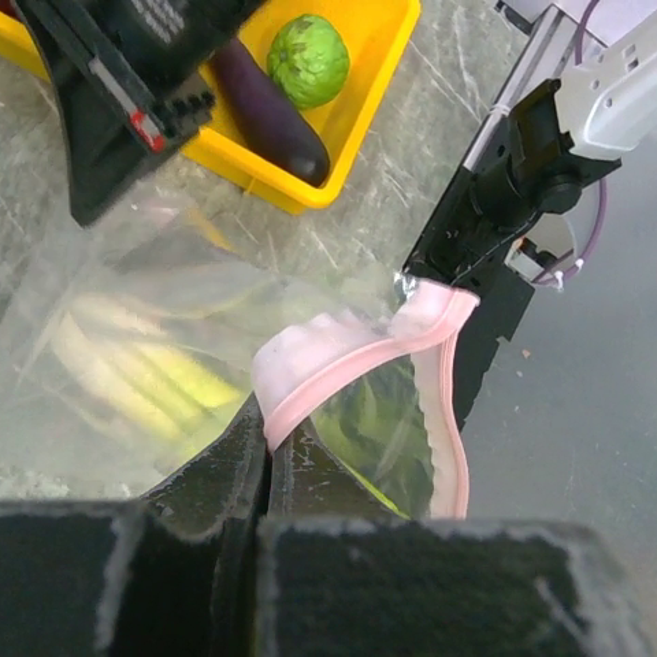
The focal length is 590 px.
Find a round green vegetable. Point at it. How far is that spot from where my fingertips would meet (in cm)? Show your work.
Where the fingertips would meet: at (279, 401), depth ≈ 14.9 cm
Round green vegetable: at (307, 65), depth ≈ 48.5 cm
Ahead = object depth − fingertip depth = 48.5 − 14.9 = 33.6 cm
Right of the fingertips ≈ 0.9 cm
Down from the fingertips ≈ -23.8 cm
Total distance = √(ahead² + right² + down²) = √(33.6² + 0.9² + (-23.8)²) = 41.2 cm
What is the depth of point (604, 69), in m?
0.40
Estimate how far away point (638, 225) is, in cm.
64.8
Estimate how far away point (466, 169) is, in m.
0.59
